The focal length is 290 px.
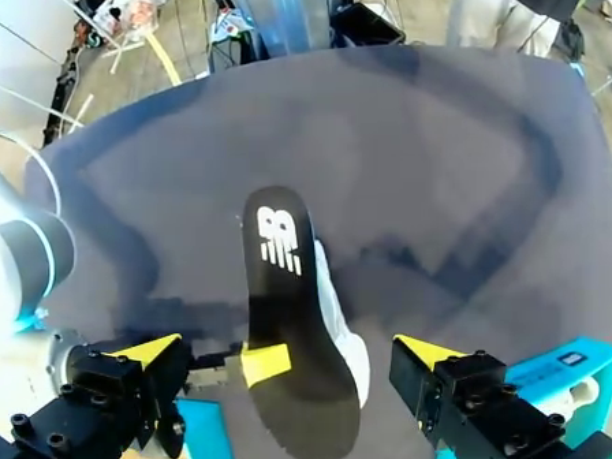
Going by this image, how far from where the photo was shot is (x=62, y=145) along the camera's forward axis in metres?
0.553

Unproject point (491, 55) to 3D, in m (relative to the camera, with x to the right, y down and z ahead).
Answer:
(0.413, -0.380, 0.452)

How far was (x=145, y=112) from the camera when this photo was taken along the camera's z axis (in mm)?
523

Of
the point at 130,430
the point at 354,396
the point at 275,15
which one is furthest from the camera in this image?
the point at 275,15

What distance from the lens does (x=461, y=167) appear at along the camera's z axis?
44.3cm

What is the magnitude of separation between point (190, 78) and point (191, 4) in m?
0.771

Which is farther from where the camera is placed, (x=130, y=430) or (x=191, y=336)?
(x=191, y=336)

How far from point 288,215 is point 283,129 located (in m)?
0.294

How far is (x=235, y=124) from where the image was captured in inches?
19.46

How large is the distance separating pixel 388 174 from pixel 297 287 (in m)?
0.304

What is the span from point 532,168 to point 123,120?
87.0 centimetres

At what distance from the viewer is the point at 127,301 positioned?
1.599 feet

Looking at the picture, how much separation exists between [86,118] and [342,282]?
208.1 centimetres

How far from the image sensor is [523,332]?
0.399 m

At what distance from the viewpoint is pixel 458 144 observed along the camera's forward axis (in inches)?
17.60

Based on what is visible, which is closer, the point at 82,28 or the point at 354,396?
the point at 354,396

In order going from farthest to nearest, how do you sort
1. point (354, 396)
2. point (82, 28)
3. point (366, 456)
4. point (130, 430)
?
point (82, 28) > point (366, 456) > point (354, 396) > point (130, 430)

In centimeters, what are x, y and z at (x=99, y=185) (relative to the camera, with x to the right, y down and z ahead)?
(-46.0, -10.1, 52.1)

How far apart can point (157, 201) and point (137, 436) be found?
51.2 centimetres

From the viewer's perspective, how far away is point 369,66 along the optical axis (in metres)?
0.478

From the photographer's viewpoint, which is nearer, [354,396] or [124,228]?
[354,396]

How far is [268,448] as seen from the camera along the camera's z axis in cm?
43.0

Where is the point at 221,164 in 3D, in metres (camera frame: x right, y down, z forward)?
(-0.148, -0.116, 0.490)
